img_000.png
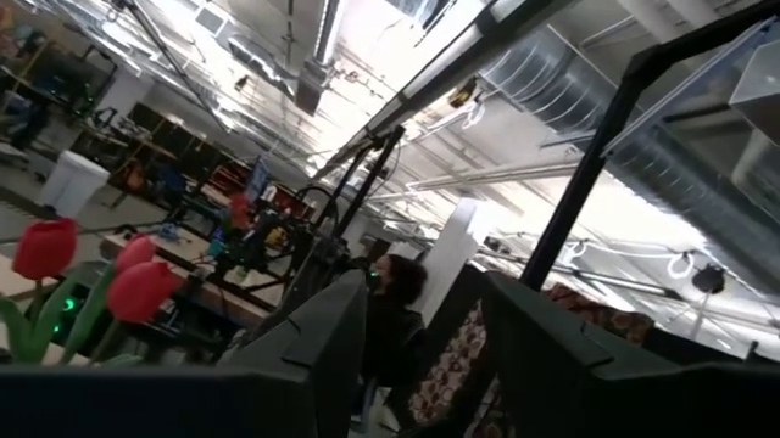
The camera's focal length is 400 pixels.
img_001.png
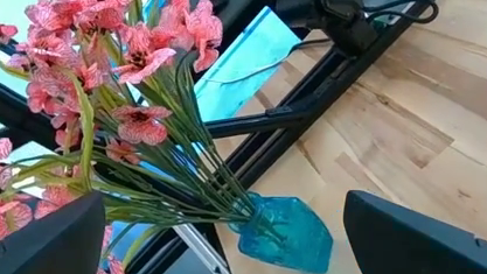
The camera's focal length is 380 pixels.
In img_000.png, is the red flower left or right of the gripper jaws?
left
